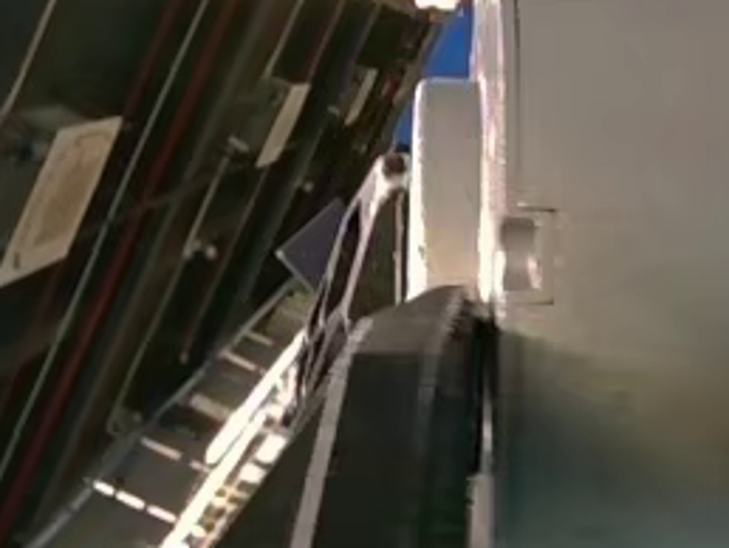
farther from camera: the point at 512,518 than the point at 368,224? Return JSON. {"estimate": false}
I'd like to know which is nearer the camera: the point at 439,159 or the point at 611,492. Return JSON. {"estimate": "point at 611,492"}
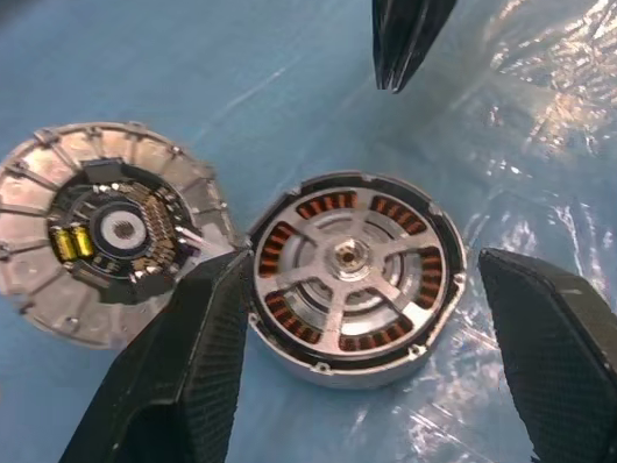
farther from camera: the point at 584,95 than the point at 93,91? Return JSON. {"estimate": false}
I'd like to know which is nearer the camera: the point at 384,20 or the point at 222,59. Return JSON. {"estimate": "point at 384,20"}
